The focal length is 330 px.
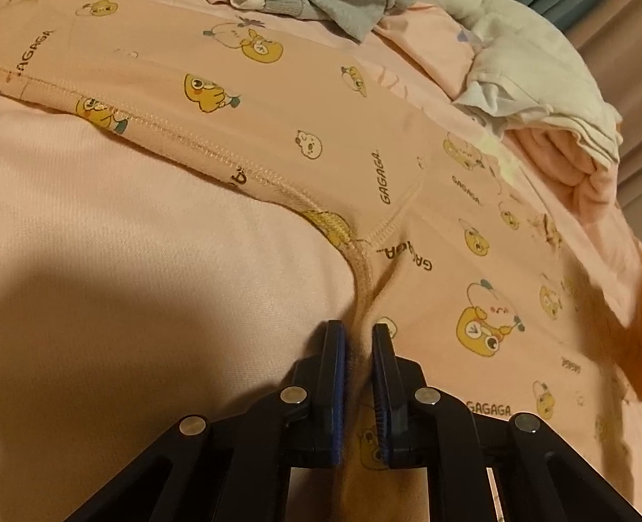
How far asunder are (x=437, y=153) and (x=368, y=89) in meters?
0.067

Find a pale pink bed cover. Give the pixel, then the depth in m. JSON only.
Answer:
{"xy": [103, 225], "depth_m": 0.078}

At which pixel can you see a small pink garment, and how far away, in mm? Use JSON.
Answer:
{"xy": [268, 108], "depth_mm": 132}

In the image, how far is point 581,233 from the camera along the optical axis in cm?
35.4

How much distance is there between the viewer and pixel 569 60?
47.8 cm

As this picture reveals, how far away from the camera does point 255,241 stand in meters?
0.105

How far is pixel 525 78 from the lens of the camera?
0.986 feet

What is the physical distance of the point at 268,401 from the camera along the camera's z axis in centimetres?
7.4

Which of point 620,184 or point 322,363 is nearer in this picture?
point 322,363

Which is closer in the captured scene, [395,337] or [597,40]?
[395,337]

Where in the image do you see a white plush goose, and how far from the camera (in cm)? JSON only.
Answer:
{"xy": [507, 44], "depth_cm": 34.3}

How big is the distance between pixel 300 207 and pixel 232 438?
0.084 m

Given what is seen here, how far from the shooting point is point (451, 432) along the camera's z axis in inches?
2.42

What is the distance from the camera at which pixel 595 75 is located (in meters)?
0.741

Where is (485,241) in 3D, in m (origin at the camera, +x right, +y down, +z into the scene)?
(0.104, -0.012, 0.188)

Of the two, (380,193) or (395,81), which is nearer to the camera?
(380,193)

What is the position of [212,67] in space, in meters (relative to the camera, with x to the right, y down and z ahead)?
(-0.052, -0.087, 0.124)

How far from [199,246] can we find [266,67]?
106 millimetres

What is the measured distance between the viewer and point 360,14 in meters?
0.261

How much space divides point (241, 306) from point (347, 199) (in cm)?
6.7
